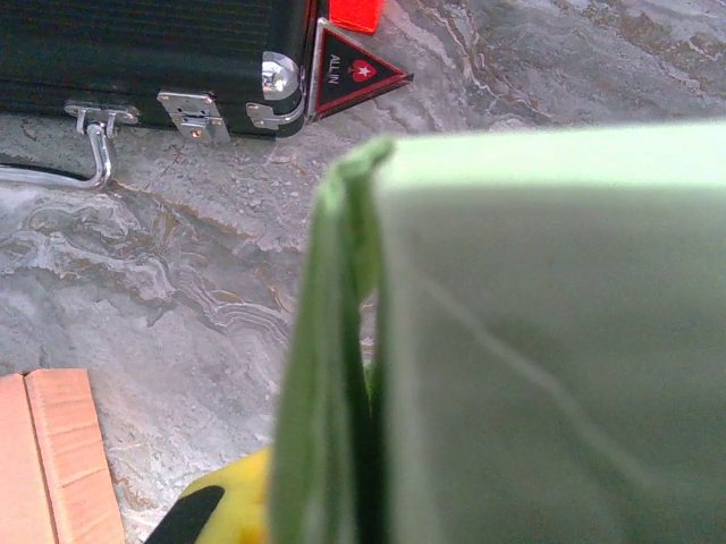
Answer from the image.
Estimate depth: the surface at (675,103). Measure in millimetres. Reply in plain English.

Depth: 283mm.

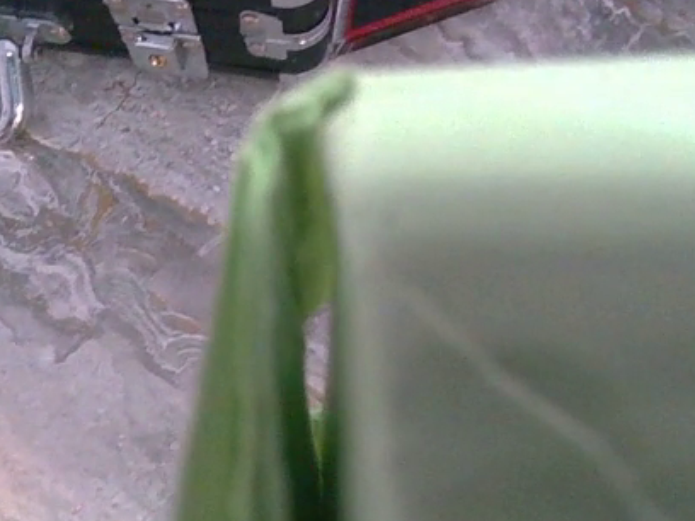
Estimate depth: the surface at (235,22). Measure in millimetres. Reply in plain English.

Depth: 205mm.

